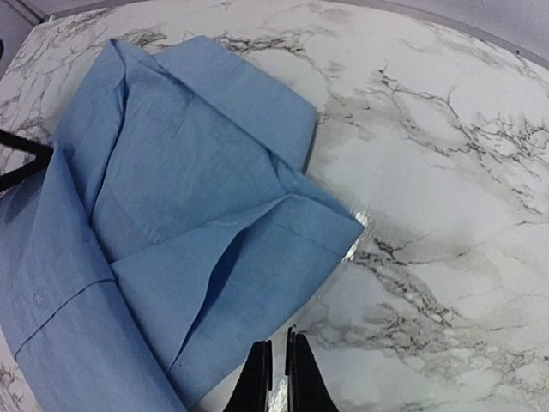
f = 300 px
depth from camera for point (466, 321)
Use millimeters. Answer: 138 mm
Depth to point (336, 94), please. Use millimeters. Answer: 191 mm
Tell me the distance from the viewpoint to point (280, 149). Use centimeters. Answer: 18.0 cm
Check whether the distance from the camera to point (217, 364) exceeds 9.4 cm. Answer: yes
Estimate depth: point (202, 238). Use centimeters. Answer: 17.4 cm
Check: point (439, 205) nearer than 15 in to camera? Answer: yes
